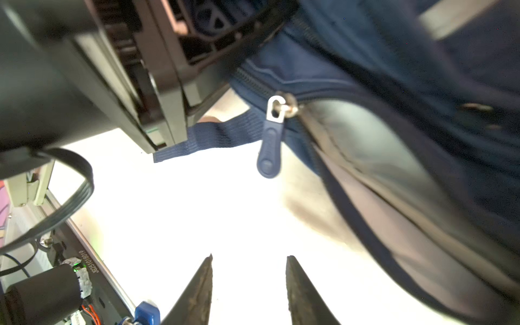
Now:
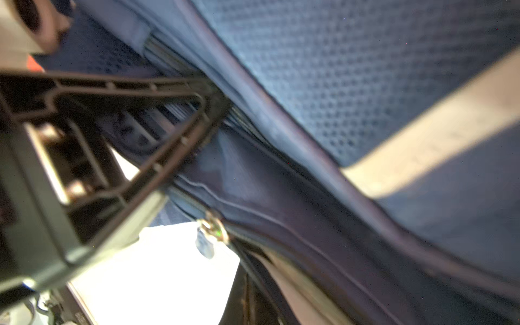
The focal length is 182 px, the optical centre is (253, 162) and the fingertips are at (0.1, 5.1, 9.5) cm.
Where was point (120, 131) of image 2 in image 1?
[198, 14]
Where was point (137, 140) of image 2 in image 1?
[213, 23]
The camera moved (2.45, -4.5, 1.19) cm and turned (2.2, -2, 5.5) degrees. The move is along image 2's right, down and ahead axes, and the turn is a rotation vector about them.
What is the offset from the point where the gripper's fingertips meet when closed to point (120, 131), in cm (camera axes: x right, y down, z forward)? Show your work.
In image 1: (198, 14)
Lens distortion: small, but non-square pixels can throw off triangulation
Estimated depth ≈ 7.5 cm
Right of the camera = (x − centre x) × depth / focal length = (120 − 253) × 7.5 / 182 = -5.5 cm
Down from the camera = (y − centre y) × depth / focal length = (131 − 162) × 7.5 / 182 = -1.3 cm
From the fingertips = (right, down, depth) − fingertips = (-5.5, -1.3, 7.5) − (0.1, 5.1, 9.5) = (-5.6, -6.4, -2.0) cm
Would the fingertips close on that exact spot? no
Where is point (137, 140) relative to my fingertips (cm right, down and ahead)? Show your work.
In image 1: (213, 23)
Lens distortion: small, but non-square pixels can throw off triangulation
Estimated depth ≈ 7.5 cm
Right of the camera = (x − centre x) × depth / focal length = (137 − 253) × 7.5 / 182 = -4.8 cm
Down from the camera = (y − centre y) × depth / focal length = (140 − 162) × 7.5 / 182 = -0.9 cm
From the fingertips = (right, down, depth) − fingertips = (-4.8, -0.9, 7.5) − (0.1, 5.1, 9.5) = (-4.9, -6.0, -2.0) cm
Would the fingertips close on that exact spot? no
